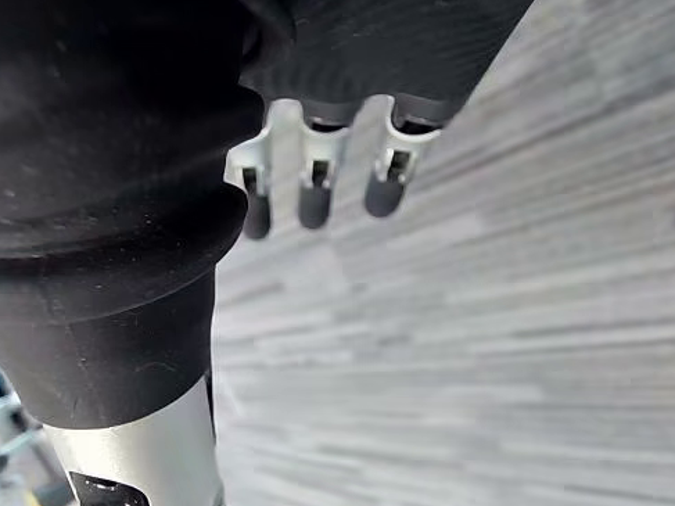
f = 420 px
Give me the direct distance from the point at (315, 348) to the point at (286, 351). In millimeters, please. Roughly is fine.
=> 115mm
Would the point at (577, 154) be more than 260mm from the camera in this shot?
=> yep
Find the distance between the point at (381, 251) and the camera. In millimeters, please. Roughly is fine.
=> 772mm
Which is closest to the camera between the point at (286, 351) and the point at (129, 411)?
=> the point at (129, 411)
